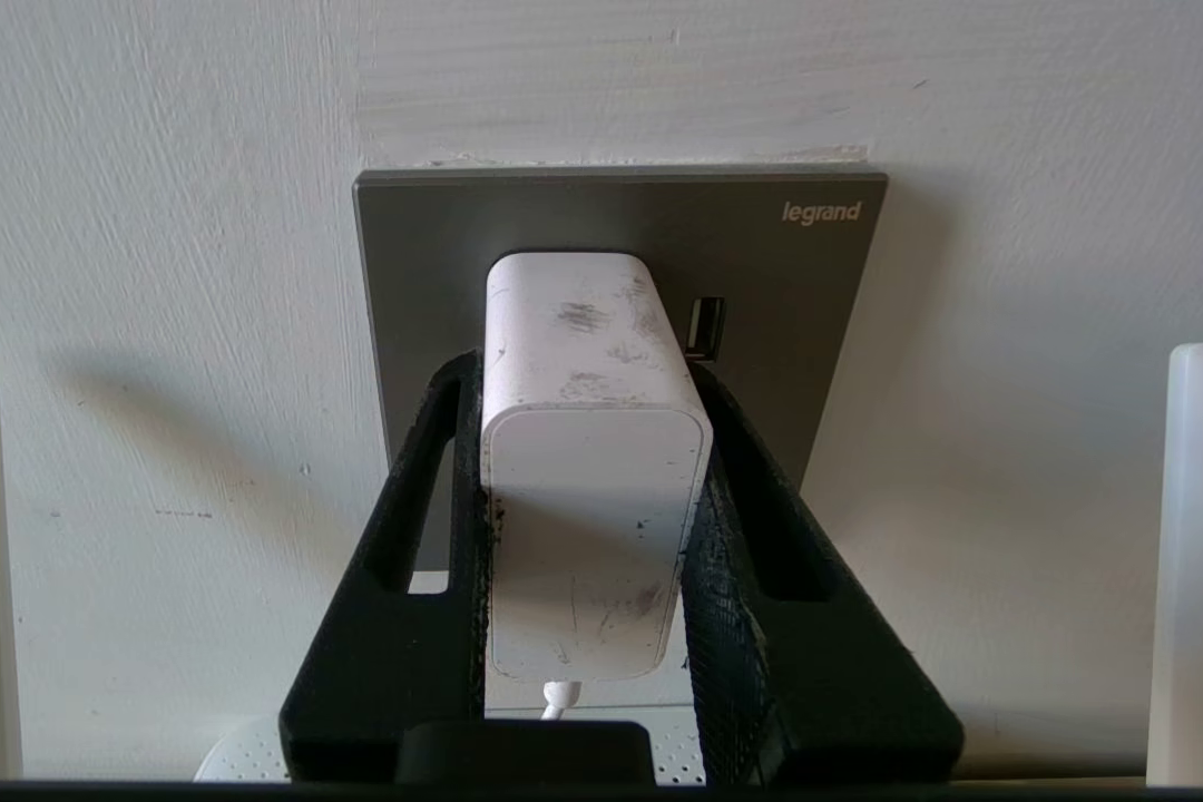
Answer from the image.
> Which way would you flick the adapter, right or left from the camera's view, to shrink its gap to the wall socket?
right
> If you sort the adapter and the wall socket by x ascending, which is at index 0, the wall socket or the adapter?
the adapter
